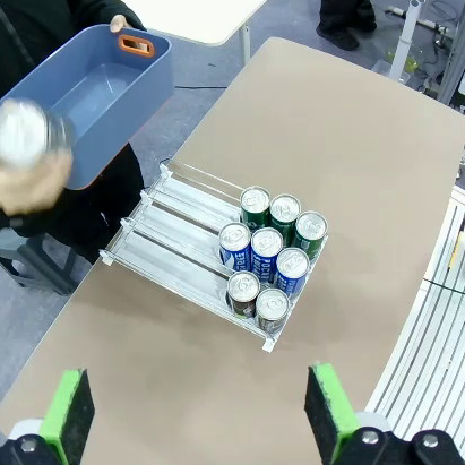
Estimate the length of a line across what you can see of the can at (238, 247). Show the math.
True size ≈ 4.5 cm
Edge pixels: (221, 247), (249, 247)
Size in pixels = 249 - 221 = 28 px
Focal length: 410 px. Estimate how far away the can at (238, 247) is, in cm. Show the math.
Depth = focal length * true size / size in pixels = 410 * 4.5 / 28 = 65.9 cm
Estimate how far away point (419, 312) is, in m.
0.82
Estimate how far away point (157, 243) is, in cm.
81.6
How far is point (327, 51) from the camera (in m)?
2.21
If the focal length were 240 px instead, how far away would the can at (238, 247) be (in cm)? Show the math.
Depth = focal length * true size / size in pixels = 240 * 4.5 / 28 = 38.6 cm
